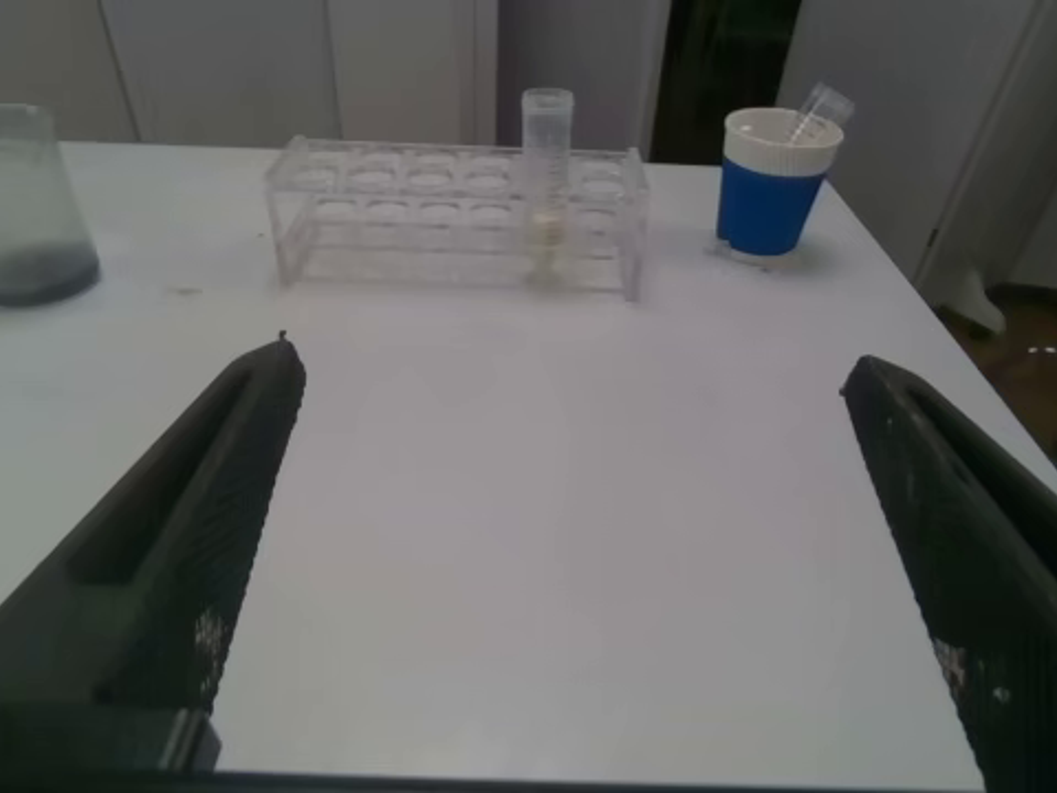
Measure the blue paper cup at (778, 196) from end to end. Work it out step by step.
Physical size ≈ 10.3 cm
Opposite edges: (774, 253), (785, 108)
Apparent size = √((785 − 774)² + (253 − 108)²) = 145 px
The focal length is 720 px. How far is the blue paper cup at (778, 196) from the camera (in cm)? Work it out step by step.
Distance from the camera = focal length × physical size ÷ apparent size = 720 × 10.3 ÷ 145 = 51.1 cm
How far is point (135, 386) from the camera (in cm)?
39.3
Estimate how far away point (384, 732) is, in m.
0.251
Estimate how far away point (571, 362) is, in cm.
41.9
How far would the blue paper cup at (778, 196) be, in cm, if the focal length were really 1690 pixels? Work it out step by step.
Distance from the camera = focal length × physical size ÷ apparent size = 1690 × 10.3 ÷ 145 = 120.0 cm
